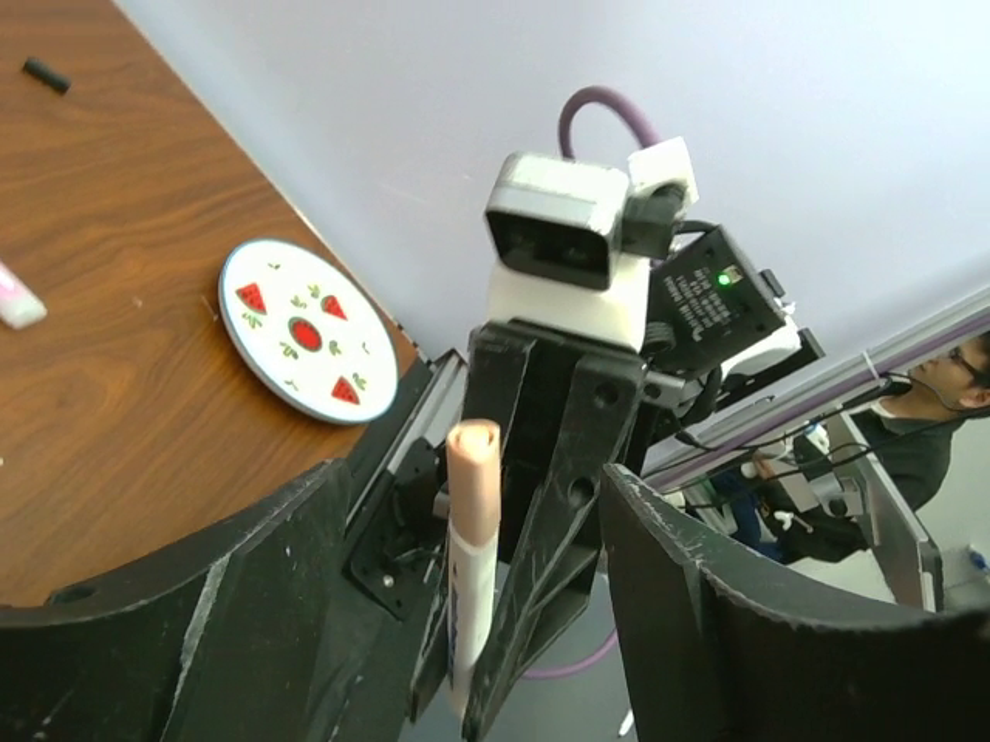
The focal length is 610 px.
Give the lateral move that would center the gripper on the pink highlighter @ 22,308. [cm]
Roughly 29.1 cm to the left for the pink highlighter @ 22,308.
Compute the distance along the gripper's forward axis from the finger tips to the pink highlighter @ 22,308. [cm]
Roughly 20.0 cm.
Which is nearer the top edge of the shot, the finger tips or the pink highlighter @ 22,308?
The pink highlighter @ 22,308 is nearer the top of the shot than the finger tips.
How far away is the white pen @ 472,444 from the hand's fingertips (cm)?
roughly 1.4 cm
